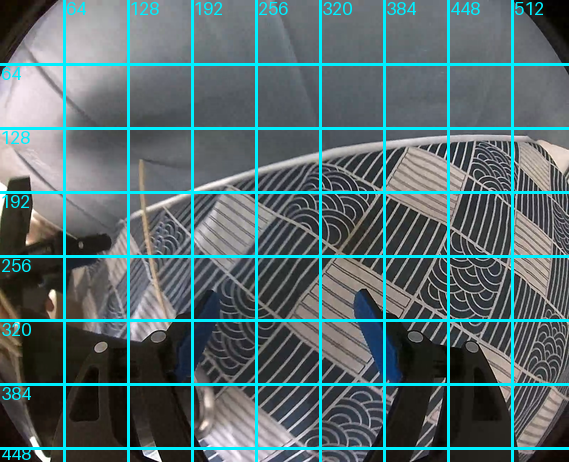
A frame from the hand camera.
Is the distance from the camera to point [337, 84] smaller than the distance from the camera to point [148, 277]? yes
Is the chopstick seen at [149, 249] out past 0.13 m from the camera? yes
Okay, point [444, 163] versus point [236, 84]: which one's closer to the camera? point [236, 84]
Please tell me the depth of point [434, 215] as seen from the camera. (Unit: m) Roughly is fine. 0.16 m
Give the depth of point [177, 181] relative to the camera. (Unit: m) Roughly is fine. 0.24 m
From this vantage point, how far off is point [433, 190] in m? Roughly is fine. 0.17 m
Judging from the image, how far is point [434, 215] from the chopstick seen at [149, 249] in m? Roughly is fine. 0.32 m
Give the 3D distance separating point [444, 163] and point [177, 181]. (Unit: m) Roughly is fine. 0.30 m
